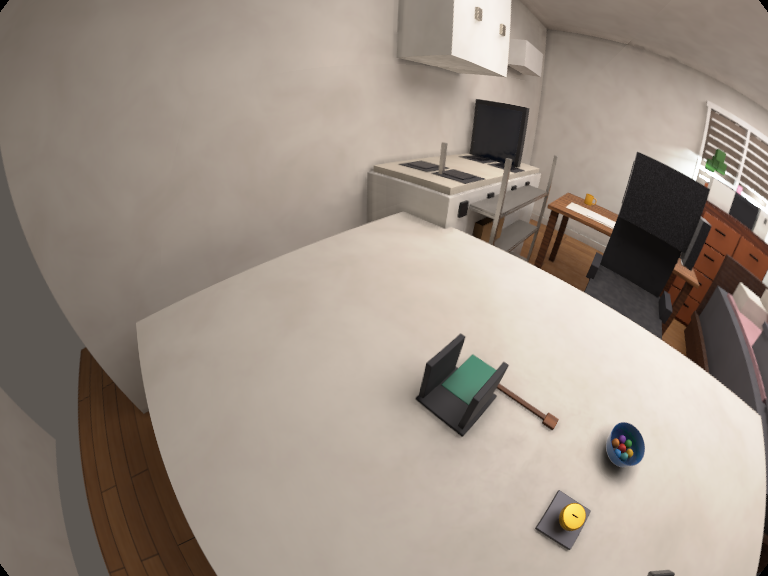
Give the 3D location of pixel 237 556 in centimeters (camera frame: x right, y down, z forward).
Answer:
(-26.1, 47.9, 29.6)

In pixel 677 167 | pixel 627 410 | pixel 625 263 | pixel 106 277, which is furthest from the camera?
pixel 677 167

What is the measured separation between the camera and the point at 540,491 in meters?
0.41

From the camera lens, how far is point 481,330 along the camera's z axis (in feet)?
2.60

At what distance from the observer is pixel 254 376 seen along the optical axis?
25.01 inches

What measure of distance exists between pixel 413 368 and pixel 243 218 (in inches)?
40.21

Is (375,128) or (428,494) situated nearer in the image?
(428,494)

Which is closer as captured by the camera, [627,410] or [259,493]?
[259,493]

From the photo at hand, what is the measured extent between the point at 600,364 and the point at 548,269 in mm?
2111

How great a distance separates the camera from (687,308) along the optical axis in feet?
5.66

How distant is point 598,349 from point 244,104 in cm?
160.0

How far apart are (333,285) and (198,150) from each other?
0.79 metres

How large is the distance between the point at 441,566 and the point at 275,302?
2.716 feet

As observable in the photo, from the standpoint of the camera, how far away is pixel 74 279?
2.191 ft

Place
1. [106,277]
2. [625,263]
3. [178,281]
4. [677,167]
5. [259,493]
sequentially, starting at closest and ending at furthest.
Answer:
[259,493] < [106,277] < [178,281] < [625,263] < [677,167]

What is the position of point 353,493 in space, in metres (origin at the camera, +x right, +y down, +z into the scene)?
(-0.057, 0.383, 0.434)

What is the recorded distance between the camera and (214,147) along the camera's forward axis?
36.44 inches

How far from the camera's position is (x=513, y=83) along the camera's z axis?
2.15 m

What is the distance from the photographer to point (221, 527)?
1.101 feet

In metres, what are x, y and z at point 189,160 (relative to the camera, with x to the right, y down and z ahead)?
(-0.778, -0.510, 0.876)

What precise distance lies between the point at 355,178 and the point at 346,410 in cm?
130.3

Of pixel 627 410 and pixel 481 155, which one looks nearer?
pixel 627 410

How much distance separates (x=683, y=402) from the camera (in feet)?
1.64
